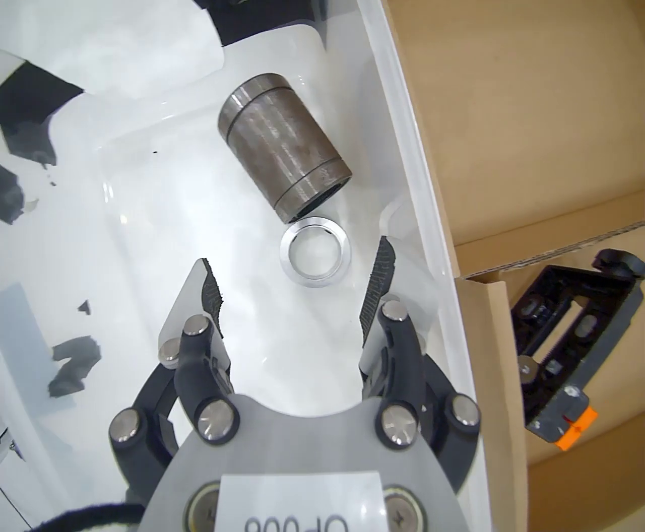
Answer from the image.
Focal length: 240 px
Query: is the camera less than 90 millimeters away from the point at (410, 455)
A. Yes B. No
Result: A
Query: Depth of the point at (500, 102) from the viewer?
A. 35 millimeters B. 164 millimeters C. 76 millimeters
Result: B
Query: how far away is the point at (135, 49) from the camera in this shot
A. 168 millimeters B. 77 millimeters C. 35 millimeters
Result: A
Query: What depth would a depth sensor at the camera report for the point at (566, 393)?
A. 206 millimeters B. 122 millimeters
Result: B
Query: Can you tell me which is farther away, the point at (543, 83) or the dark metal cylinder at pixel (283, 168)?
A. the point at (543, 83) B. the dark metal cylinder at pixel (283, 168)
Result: A
